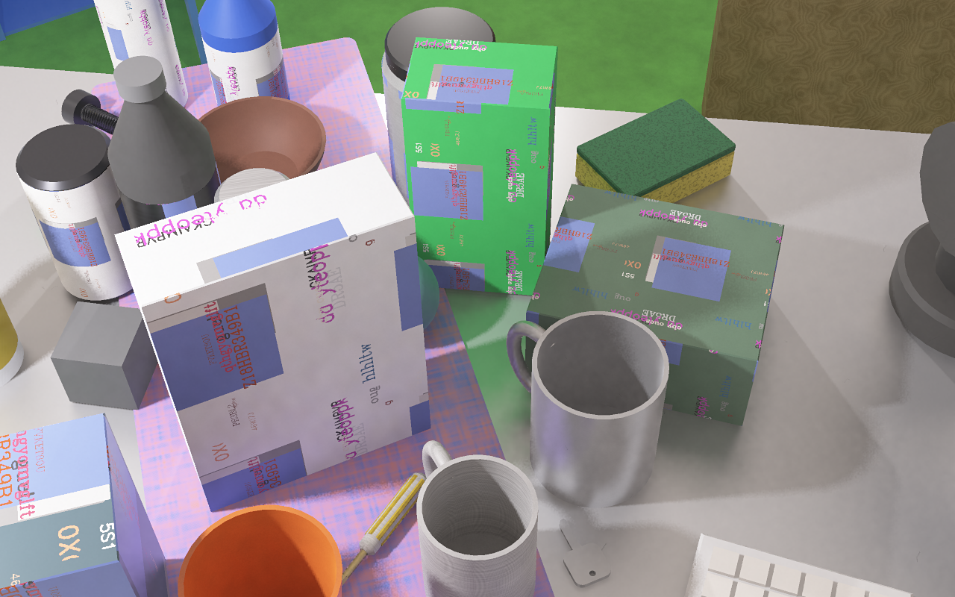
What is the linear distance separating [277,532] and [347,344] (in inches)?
4.73

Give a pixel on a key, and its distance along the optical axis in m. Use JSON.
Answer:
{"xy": [583, 560], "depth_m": 0.784}

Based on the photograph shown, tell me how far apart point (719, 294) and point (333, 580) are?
1.056ft

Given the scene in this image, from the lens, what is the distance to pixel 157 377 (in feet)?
2.900

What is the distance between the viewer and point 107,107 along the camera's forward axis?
1.074 meters

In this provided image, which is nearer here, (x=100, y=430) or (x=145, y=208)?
(x=100, y=430)

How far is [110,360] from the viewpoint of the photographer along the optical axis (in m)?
0.831

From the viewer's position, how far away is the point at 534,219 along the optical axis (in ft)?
2.839

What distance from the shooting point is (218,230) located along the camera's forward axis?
68.9 centimetres

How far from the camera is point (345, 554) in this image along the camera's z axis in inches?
31.14

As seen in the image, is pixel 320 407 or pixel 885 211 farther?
pixel 885 211

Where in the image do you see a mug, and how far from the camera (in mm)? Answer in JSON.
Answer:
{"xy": [476, 524], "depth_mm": 786}

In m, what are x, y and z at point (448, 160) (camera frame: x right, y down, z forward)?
(-0.020, -0.091, 0.834)

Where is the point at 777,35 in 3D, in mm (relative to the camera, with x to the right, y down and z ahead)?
(523, -458, 2188)

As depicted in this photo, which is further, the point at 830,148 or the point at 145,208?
the point at 830,148

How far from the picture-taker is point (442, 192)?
85.7 cm

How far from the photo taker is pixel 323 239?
684mm

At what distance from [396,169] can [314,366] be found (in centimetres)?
25.5

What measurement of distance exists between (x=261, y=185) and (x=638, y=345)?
26.4 cm
